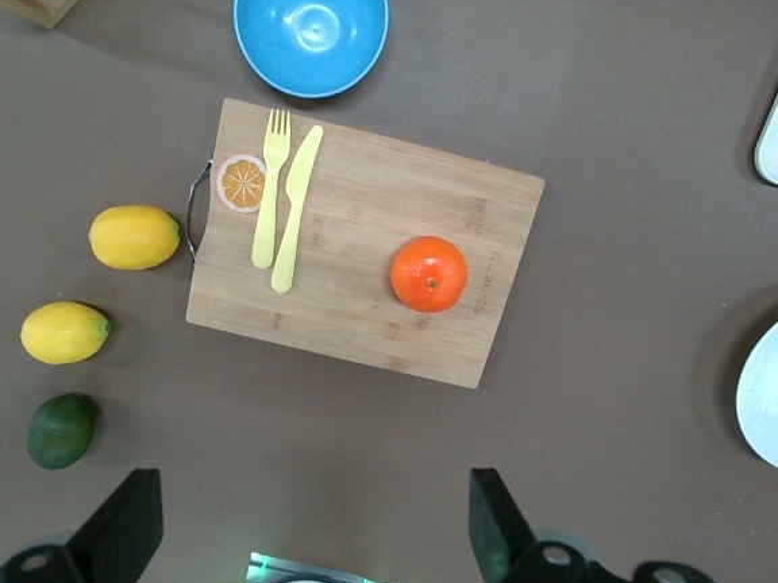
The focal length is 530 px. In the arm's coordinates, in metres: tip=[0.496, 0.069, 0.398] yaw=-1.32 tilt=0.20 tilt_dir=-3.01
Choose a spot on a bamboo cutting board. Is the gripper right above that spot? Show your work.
Bamboo cutting board: at (359, 243)
Where the gripper would land: (348, 235)
Error right in the image: about 0.011 m
Error up in the image: about -0.008 m
Image right, in the arm's axes = (cos(yaw), sin(yaw)) = (cos(-1.32), sin(-1.32)) = (0.248, -0.969)
Image up, in the arm's axes = (-sin(yaw), cos(yaw)) = (0.969, 0.248)
Move = error right * image right + error up * image up = 0.011 * (0.248, -0.969) + (-0.008) * (0.969, 0.248) = (-0.005, -0.013) m
New position = tip + move = (0.496, 0.069) + (-0.005, -0.013) = (0.491, 0.056) m
Length of the move = sqrt((-0.005)^2 + (-0.013)^2) = 0.014 m
Lined up (within 0.02 m)? 0.014 < 0.02, so yes
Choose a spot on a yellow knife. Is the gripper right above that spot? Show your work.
Yellow knife: at (296, 209)
Where the gripper would land: (348, 235)
Error right in the image: about -0.053 m
Error up in the image: about 0.028 m
Image right, in the arm's axes = (cos(yaw), sin(yaw)) = (cos(-1.32), sin(-1.32)) = (0.248, -0.969)
Image up, in the arm's axes = (-sin(yaw), cos(yaw)) = (0.969, 0.248)
Move = error right * image right + error up * image up = -0.053 * (0.248, -0.969) + 0.028 * (0.969, 0.248) = (0.014, 0.058) m
New position = tip + move = (0.496, 0.069) + (0.014, 0.058) = (0.510, 0.127) m
Length of the move = sqrt(0.014^2 + 0.058^2) = 0.060 m
Lined up (within 0.02 m)? 0.060 >= 0.02, so no
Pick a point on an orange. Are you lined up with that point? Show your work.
Orange: at (427, 274)
Where the gripper would land: (348, 235)
Error right in the image: about 0.075 m
Error up in the image: about -0.026 m
Image right, in the arm's axes = (cos(yaw), sin(yaw)) = (cos(-1.32), sin(-1.32)) = (0.248, -0.969)
Image up, in the arm's axes = (-sin(yaw), cos(yaw)) = (0.969, 0.248)
Move = error right * image right + error up * image up = 0.075 * (0.248, -0.969) + (-0.026) * (0.969, 0.248) = (-0.007, -0.079) m
New position = tip + move = (0.496, 0.069) + (-0.007, -0.079) = (0.489, -0.010) m
Length of the move = sqrt((-0.007)^2 + (-0.079)^2) = 0.079 m
Lined up (within 0.02 m)? 0.079 >= 0.02, so no
